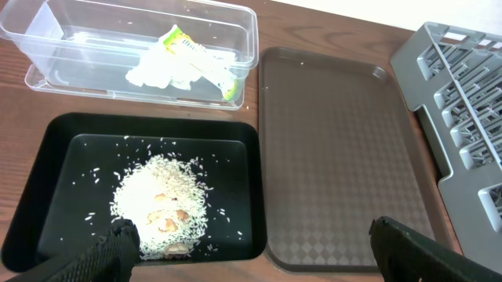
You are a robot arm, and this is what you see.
(1) How far does the brown serving tray at (346, 177) lie from the point of view of this shot?
Solution: 41.3 centimetres
(2) How far does the black tray at (84, 143) lie from the point of view of this shot?
Solution: 35.0 centimetres
(3) How far does the rice at (166, 177) lie from the point of view of this shot?
Solution: 34.6 centimetres
